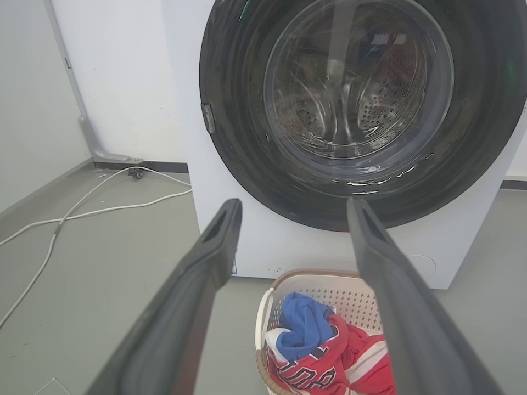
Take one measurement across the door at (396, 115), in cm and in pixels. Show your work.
Real span ≈ 48.8 cm
Opposite edges: (203, 115), (519, 115)
Span in the image = 519 - 203 = 316 px
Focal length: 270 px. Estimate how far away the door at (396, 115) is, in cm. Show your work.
Distance from the camera = focal length * real span / span in the image = 270 * 48.8 / 316 = 41.7 cm
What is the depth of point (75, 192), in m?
1.070
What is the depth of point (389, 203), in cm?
49.5
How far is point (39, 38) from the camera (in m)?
0.878
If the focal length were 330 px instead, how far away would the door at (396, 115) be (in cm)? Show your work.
Distance from the camera = focal length * real span / span in the image = 330 * 48.8 / 316 = 51.0 cm
